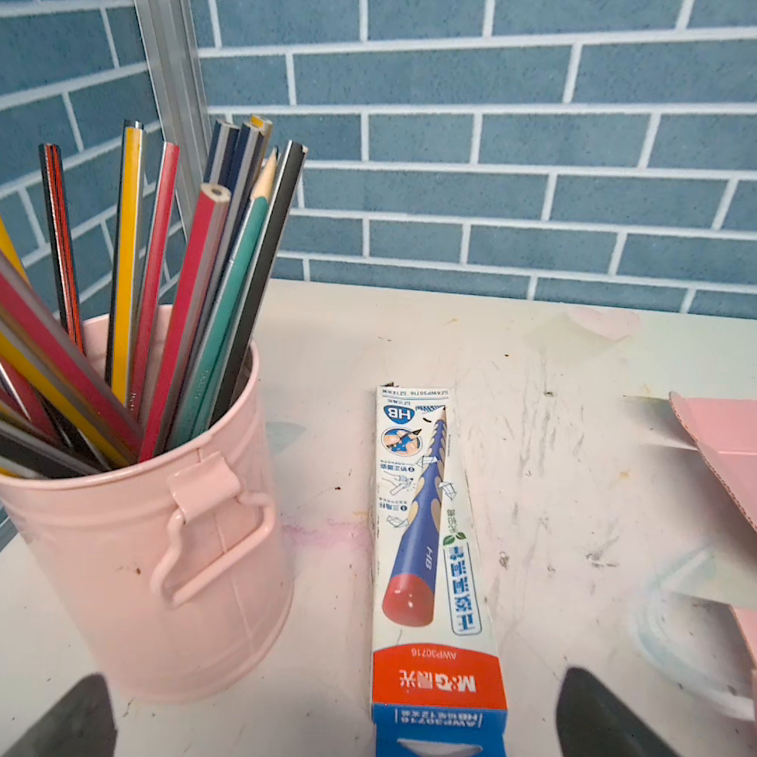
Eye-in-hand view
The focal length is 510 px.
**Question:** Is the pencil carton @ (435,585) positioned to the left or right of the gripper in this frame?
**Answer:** right

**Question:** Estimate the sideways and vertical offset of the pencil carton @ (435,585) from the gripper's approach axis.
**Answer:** right: 1.8in / down: 3.1in

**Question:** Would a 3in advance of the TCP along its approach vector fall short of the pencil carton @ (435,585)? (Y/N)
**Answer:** Y

